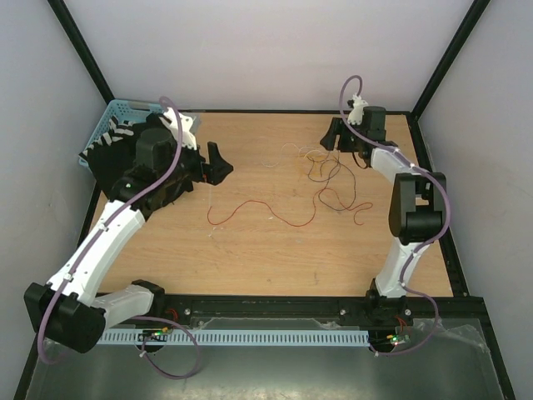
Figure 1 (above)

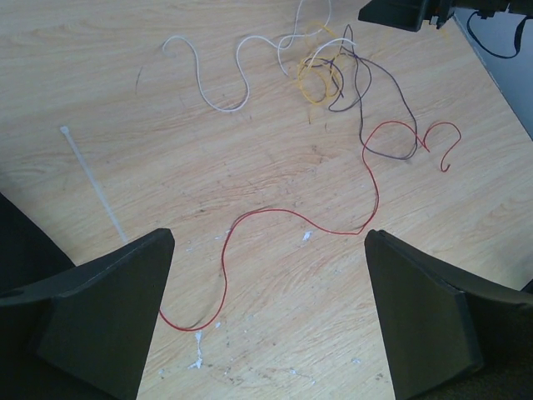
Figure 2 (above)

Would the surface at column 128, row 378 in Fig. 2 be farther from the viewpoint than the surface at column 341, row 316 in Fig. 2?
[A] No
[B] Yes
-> [A]
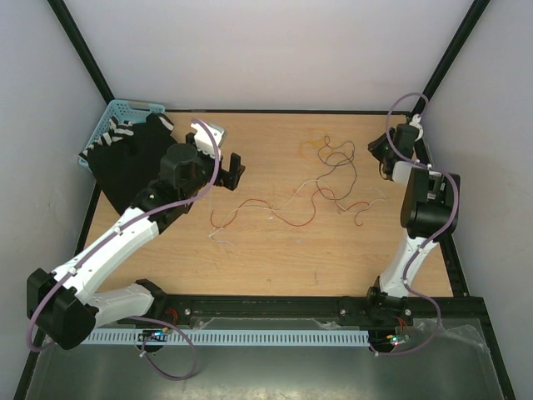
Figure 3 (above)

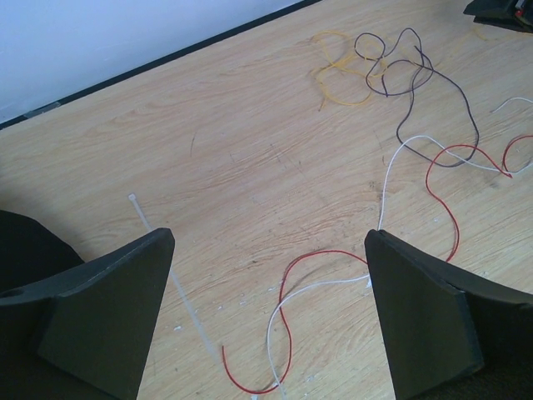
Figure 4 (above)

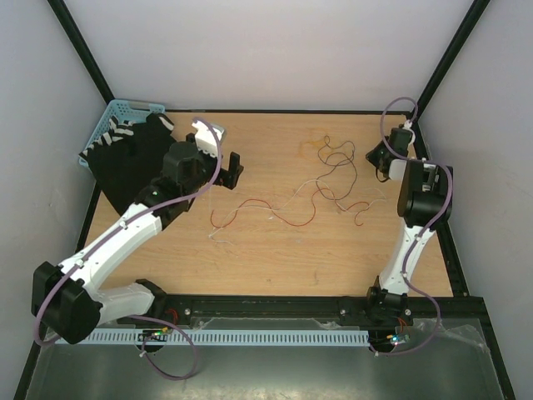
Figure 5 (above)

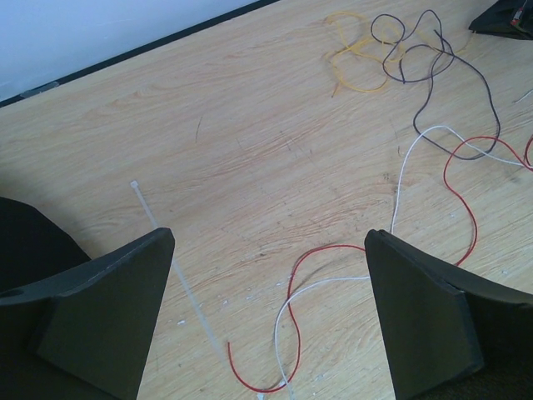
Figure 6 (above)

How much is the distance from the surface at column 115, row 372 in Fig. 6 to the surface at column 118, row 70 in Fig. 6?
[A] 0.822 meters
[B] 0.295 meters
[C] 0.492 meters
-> [C]
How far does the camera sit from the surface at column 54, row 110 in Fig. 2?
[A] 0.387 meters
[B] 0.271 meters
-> [A]
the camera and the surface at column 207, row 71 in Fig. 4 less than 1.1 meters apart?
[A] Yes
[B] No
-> [A]
